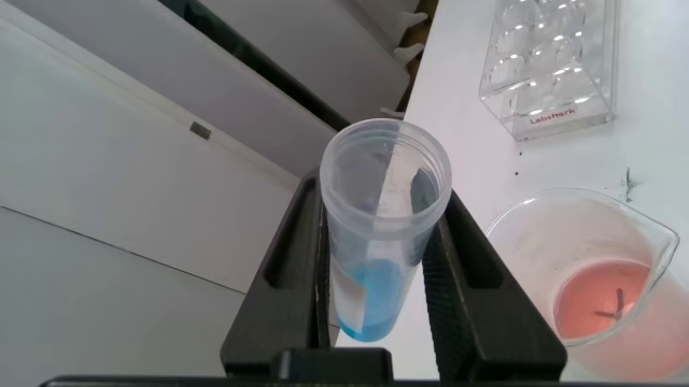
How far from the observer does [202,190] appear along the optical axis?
2.776 ft

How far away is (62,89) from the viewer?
66.5 cm

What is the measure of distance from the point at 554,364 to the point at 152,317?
104.7 cm

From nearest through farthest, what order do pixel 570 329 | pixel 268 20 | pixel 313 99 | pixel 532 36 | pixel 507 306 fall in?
pixel 507 306 → pixel 570 329 → pixel 532 36 → pixel 268 20 → pixel 313 99

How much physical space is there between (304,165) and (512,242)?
94.4 centimetres

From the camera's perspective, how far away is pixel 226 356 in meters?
0.064

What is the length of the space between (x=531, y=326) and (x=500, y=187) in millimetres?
288

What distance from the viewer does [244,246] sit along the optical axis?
3.211 ft

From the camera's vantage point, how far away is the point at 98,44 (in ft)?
2.746

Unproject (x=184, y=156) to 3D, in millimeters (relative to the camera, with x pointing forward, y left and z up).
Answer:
(786, 348, 81)

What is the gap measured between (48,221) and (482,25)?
99.1cm

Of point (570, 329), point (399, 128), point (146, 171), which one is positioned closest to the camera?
point (399, 128)

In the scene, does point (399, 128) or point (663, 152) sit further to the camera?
point (663, 152)

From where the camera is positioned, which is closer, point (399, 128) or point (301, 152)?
point (399, 128)

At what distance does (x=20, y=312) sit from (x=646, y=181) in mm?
1085

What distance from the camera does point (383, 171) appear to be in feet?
0.360

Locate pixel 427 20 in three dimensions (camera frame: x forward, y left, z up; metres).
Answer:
(2.025, -0.525, 1.004)

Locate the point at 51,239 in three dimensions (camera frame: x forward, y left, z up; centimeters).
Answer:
(80.9, 67.4, -11.0)

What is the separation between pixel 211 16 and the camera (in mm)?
1295

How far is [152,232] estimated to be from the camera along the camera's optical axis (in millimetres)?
891

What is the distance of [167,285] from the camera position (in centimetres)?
94.9

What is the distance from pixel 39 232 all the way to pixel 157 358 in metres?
0.422

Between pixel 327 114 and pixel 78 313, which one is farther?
pixel 327 114
